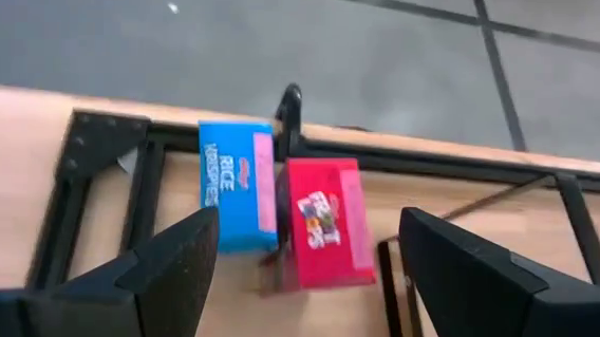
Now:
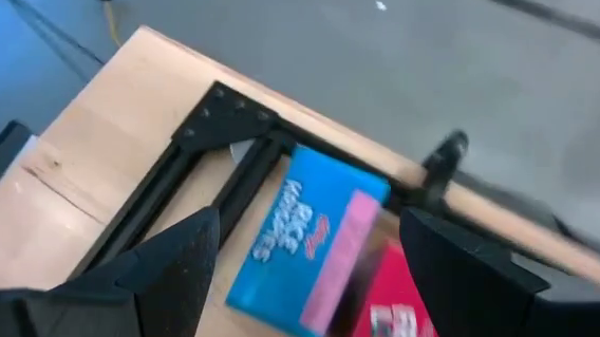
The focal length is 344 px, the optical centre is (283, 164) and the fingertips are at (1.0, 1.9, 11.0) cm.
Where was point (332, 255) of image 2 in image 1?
[259, 180]
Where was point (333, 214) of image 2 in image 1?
[247, 154]
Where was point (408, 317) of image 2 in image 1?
[319, 197]
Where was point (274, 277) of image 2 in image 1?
[227, 211]
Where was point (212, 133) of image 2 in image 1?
[95, 156]
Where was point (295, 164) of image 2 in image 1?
[203, 134]
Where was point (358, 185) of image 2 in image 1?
[254, 129]
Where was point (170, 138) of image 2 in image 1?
[54, 178]
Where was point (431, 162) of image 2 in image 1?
[281, 113]
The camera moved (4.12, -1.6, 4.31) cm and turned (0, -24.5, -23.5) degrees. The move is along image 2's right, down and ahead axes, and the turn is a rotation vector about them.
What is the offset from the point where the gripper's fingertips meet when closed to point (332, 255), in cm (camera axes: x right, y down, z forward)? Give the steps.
Match in image 1: (259, 180)
Lens distortion: small
Corrected for the turn = (259, 180) rotated by (0, 24.5, 23.5) degrees = (402, 201)
Shift in x = 402 - 332 = 70 px
Pixels from centre = 402 - 283 = 119 px
Depth = (focal length × move right - pixels from centre × move ahead) / shift = (344 × 4.12 - 119 × 4.31) / 70 = (1417.28 - 512.89) / 70 = 904.39 / 70 = 12.9 cm
Right of the camera = (x - centre x) × depth / focal length = (332 - 283) × 12.9 / 344 = 1.8 cm
Down from the camera = (y - centre y) × depth / focal length = (255 - 164) × 12.9 / 344 = 3.4 cm
Offset = (right, down, depth) - fingertips = (1.8, 3.4, 12.9) - (1.0, 1.9, 11.0) = (0.8, 1.5, 1.9) cm
Would the fingertips close on that exact spot? no
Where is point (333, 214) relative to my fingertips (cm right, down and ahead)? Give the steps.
Match in image 1: (247, 154)
Lens distortion: small
Corrected for the turn = (247, 154) rotated by (0, 24.5, 23.5) degrees = (401, 171)
Shift in x = 401 - 333 = 68 px
Pixels from centre = 401 - 283 = 118 px
Depth = (focal length × move right - pixels from centre × move ahead) / shift = (344 × 4.12 - 118 × 4.31) / 68 = (1417.28 - 508.58) / 68 = 908.7 / 68 = 13.4 cm
Right of the camera = (x - centre x) × depth / focal length = (333 - 283) × 13.4 / 344 = 1.9 cm
Down from the camera = (y - centre y) × depth / focal length = (214 - 164) × 13.4 / 344 = 1.9 cm
Offset = (right, down, depth) - fingertips = (1.9, 1.9, 13.4) - (1.0, 1.9, 11.0) = (0.9, 0.0, 2.4) cm
Would the fingertips close on that exact spot? no
